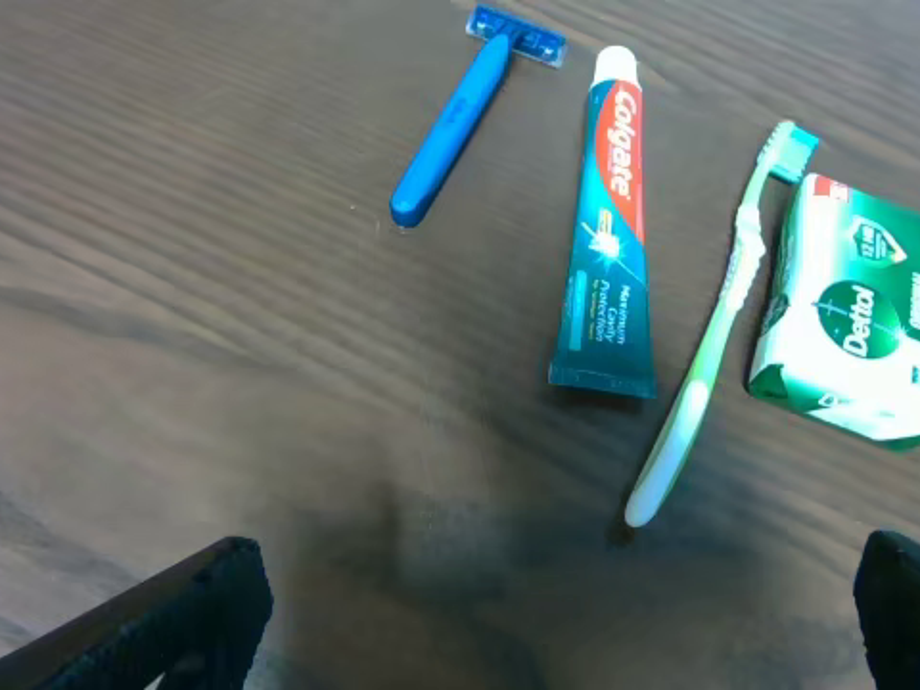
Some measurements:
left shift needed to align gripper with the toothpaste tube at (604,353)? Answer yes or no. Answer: No
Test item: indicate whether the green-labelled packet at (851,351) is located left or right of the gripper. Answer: Right
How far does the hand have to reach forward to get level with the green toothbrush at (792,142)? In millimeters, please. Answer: Approx. 194 mm
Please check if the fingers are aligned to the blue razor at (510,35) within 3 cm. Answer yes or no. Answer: No
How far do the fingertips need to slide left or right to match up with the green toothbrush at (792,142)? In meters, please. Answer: Right: 0.101 m
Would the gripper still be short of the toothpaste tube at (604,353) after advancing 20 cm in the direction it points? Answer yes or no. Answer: No
